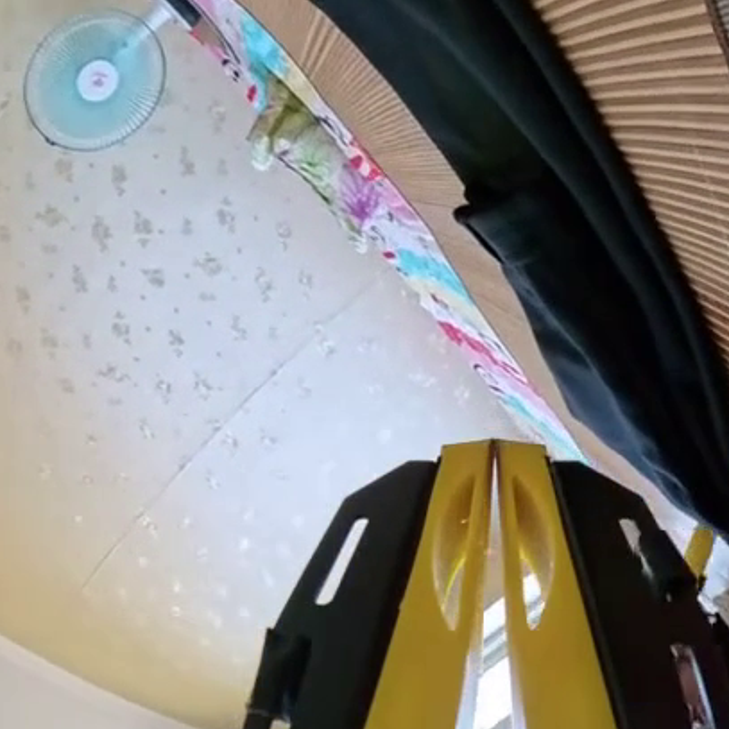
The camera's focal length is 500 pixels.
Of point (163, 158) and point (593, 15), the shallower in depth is point (593, 15).
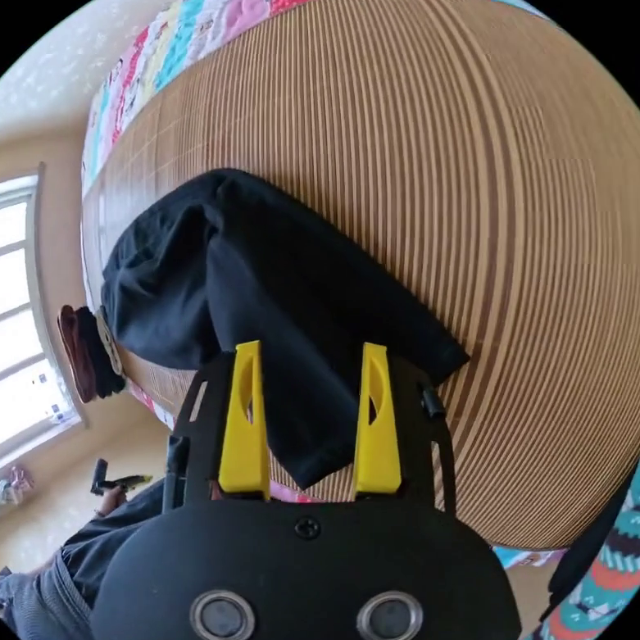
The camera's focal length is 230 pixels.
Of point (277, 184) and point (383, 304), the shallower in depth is point (383, 304).
